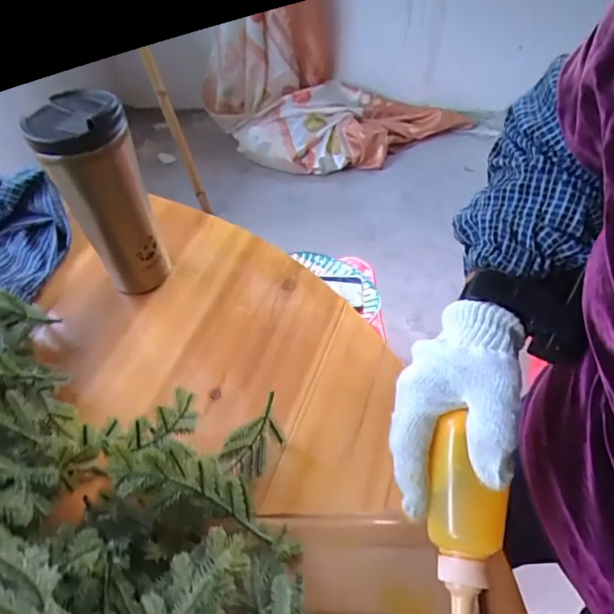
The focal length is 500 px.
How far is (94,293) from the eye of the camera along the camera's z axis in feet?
1.836

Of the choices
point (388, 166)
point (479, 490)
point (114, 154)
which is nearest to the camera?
point (479, 490)

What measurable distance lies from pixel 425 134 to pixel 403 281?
0.825m

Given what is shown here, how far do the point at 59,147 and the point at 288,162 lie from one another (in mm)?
1713

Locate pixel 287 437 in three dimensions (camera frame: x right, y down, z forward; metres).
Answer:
(-0.017, 0.111, 0.430)

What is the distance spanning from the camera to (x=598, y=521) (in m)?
0.313

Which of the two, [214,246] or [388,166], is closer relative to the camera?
[214,246]

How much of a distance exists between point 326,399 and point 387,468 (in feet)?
0.284

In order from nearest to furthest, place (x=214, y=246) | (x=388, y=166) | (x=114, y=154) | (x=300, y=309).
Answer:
(x=114, y=154), (x=300, y=309), (x=214, y=246), (x=388, y=166)

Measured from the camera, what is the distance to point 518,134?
0.386m

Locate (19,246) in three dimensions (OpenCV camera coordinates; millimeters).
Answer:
(-342, -72, 598)

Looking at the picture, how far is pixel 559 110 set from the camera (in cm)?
34.8

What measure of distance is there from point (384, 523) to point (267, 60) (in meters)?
2.028

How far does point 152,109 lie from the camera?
2334mm

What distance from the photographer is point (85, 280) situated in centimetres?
55.0

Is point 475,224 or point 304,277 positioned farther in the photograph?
point 304,277

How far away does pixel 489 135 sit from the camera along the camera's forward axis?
2.114 metres

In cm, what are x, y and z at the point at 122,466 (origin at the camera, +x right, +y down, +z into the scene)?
(-13.1, 11.3, 35.6)

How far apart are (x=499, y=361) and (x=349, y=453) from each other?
0.153 metres

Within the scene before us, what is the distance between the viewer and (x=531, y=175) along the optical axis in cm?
36.4

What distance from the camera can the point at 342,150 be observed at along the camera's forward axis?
1.989 metres

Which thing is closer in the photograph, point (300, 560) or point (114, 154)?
point (300, 560)

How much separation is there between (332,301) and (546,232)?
0.224 meters
